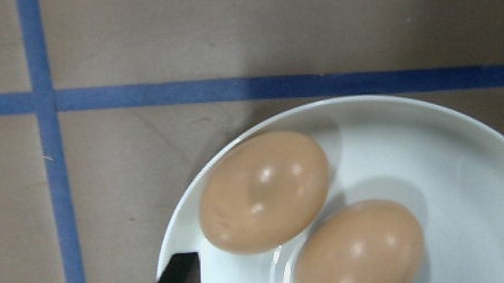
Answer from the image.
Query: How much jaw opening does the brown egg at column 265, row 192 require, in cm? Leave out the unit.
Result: 5.7
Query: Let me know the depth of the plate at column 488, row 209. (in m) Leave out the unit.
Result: 0.230
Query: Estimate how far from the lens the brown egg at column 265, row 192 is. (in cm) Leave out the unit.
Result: 20.3
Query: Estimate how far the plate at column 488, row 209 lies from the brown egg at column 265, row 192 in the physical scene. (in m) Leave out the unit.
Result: 0.100
